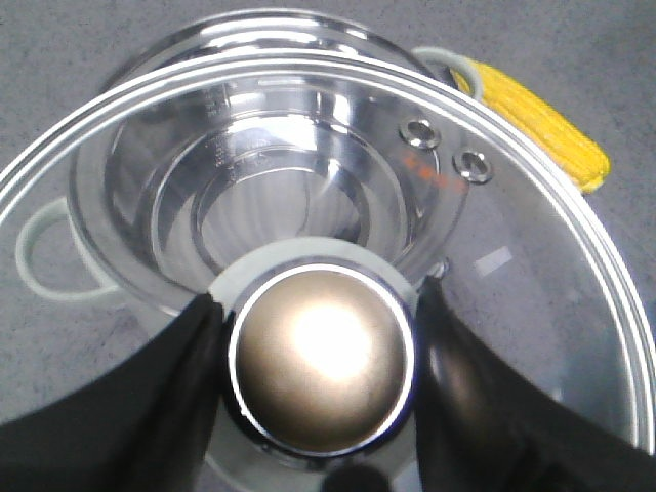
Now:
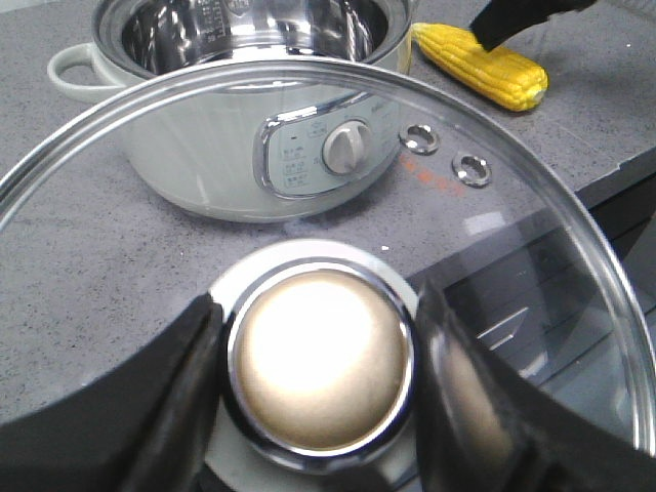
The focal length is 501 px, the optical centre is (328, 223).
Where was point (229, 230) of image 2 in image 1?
hidden
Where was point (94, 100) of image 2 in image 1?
[75, 307]
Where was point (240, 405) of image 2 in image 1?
moved
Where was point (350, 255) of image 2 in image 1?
moved
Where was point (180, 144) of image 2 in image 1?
hidden
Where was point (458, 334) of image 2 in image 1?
on the gripper
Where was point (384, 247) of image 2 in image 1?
hidden
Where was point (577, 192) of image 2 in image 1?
hidden
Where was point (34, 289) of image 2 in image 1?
hidden
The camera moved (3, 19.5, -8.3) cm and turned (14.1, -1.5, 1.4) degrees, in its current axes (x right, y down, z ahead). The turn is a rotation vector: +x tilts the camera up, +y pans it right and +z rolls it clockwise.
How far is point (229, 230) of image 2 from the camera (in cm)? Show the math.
Same point in image 1: hidden, so can't triangulate
Depth by eye ≈ 41.1 cm
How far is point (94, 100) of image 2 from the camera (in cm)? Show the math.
Same point in image 1: (75, 307)
Lens distortion: small
With the camera's turn undone = (75, 307) rotated by (-14.1, 1.5, -1.4) degrees = (76, 447)
Shift in y = 447 - 100 = 347 px
Pixels from centre = 447 - 223 = 224 px
Depth = (focal length · move down - pixels from centre · move ahead) / shift = (501 · 19.5 - 224 · (-8.3)) / 347 = (9769.5 - (-1859.2)) / 347 = 11628.7 / 347 = 33.5 cm
